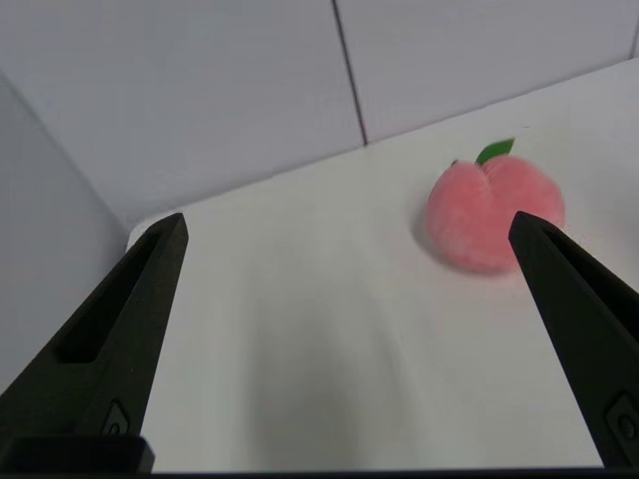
Would you say the point at <23, 338> sits under 80 cm away from the camera? Write 1 for yes and 0 for no.
1
checking depth order, the point at <113, 145> or the point at <329, 454> nearer the camera? Reply in plain English.
Should be the point at <329, 454>.
Please report the distance between the lens and the point at <231, 20>. Reply in plain English.
It's 50.8 cm away.
Quick one: the point at <174, 424> or the point at <49, 136>, which is farther out from the camera? Reply in plain English.
The point at <49, 136>, it's more distant.
Please estimate how far the point at <49, 136> lies from the point at <113, 145>. Reply in plain English.
~7.7 cm
What distance is the point at <337, 217> from the camera at? Reply in plain English.
Roughly 53.4 cm.
Measure how far the point at <174, 424> and the point at <231, 20> are from each other. Reply in plain English.
It's about 44.4 cm.
